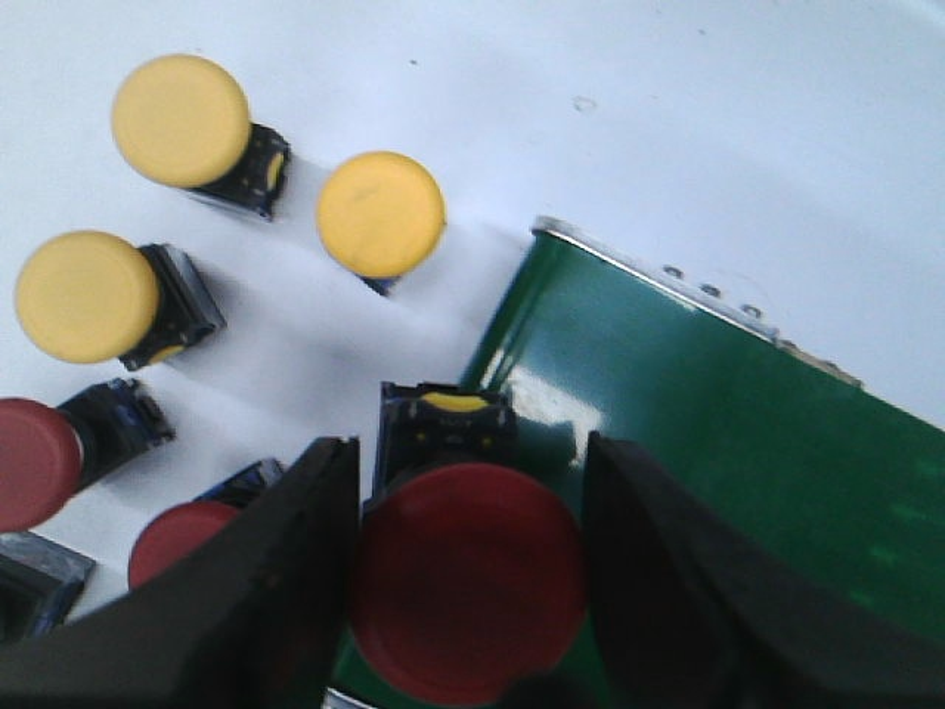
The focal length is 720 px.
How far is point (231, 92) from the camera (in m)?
0.211
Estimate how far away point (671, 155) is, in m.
0.296
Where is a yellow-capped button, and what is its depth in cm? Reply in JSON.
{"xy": [381, 207], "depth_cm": 21.6}
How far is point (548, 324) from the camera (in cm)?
21.9
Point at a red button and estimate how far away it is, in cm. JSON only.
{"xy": [182, 528], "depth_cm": 20.7}
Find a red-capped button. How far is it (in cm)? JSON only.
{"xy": [467, 590], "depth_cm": 11.3}
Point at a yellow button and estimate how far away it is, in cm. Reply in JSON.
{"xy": [182, 124], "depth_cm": 20.9}
